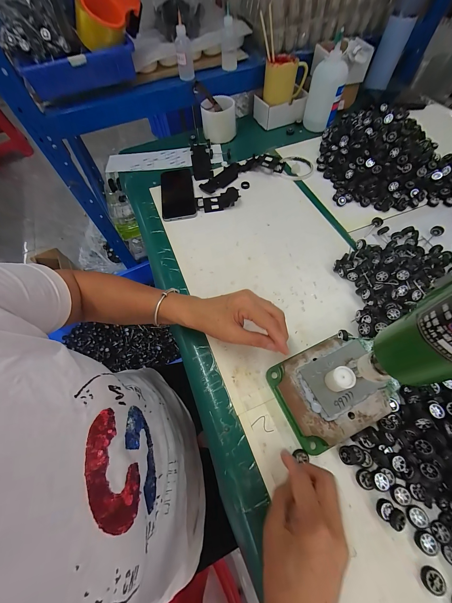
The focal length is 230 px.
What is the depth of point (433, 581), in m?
0.23
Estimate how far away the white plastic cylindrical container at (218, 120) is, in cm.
60.8
